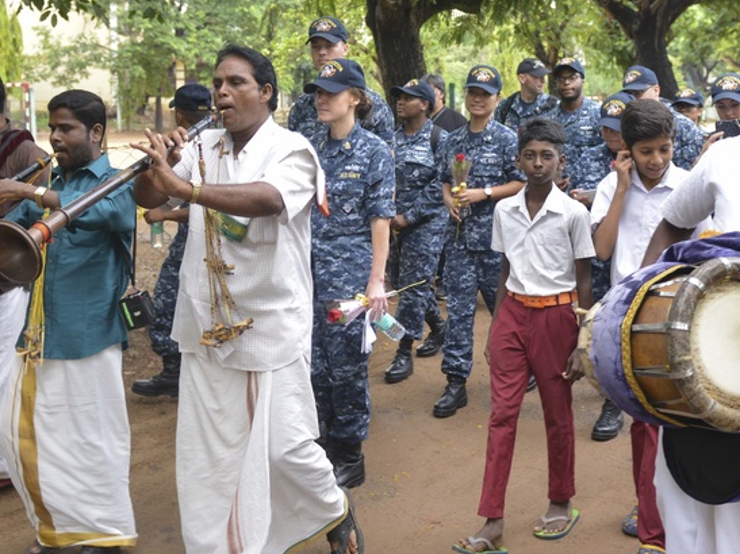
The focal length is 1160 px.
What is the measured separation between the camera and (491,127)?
8153 millimetres

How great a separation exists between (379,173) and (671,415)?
3063mm

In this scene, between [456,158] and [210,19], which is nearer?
[456,158]

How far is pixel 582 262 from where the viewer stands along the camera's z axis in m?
5.32

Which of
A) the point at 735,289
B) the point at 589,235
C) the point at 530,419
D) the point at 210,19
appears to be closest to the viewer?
the point at 735,289

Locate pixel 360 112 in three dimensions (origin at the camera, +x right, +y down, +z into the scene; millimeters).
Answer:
(-58, -1038, 7350)

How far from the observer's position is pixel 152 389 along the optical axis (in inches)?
295

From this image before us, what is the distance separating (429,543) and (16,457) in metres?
1.80

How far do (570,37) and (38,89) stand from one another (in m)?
24.0

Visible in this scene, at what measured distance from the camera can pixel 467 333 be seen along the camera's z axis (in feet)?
24.5

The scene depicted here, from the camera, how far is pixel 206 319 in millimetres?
4552

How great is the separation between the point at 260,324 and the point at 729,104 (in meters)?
5.15

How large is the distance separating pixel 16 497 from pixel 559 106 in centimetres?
504

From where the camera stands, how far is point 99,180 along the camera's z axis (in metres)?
4.89

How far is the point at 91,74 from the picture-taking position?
35.7 metres

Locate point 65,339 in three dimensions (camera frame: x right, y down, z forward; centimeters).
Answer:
(-124, 26, 484)

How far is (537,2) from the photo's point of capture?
10140 millimetres

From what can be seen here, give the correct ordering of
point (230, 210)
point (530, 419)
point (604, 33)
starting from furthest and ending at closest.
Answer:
1. point (604, 33)
2. point (530, 419)
3. point (230, 210)

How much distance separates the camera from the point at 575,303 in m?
5.26

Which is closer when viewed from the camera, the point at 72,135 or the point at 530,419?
the point at 72,135

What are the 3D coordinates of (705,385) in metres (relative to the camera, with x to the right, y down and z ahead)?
(0.92, 0.30, 3.15)

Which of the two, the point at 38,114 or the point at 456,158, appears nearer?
the point at 456,158

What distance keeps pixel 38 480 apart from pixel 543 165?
8.60 feet
